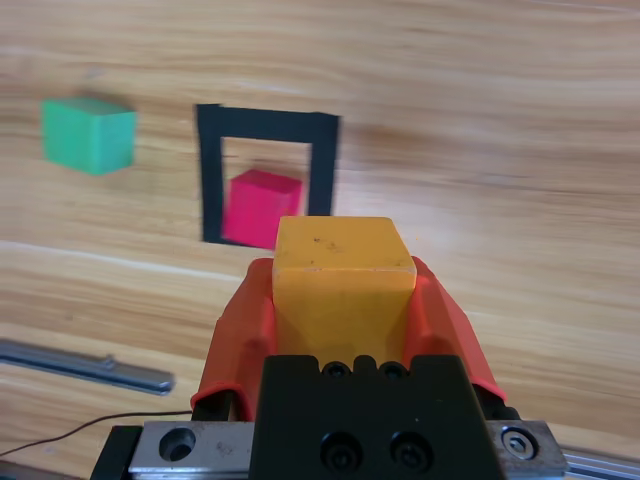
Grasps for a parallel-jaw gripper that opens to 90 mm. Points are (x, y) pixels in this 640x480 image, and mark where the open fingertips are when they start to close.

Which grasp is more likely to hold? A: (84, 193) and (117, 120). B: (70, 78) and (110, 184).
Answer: B

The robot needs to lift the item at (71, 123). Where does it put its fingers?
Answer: [[74, 82], [114, 181]]

